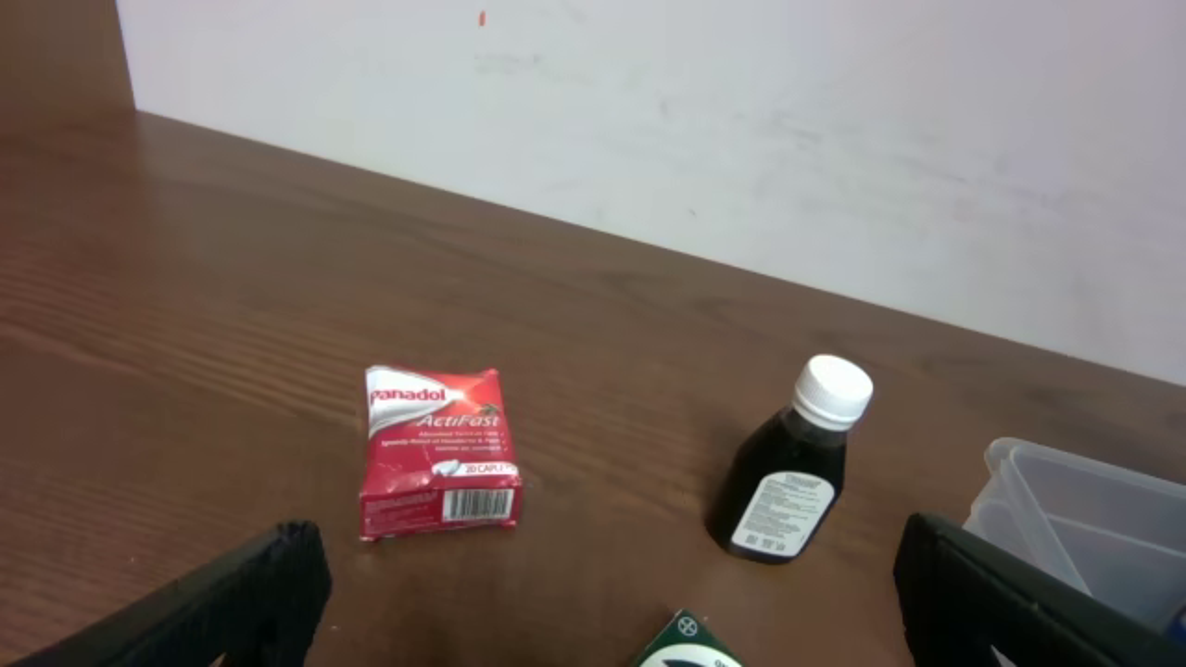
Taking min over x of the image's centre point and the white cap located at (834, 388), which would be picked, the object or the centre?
The centre.

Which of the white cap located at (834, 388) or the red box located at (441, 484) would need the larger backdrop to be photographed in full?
The red box.

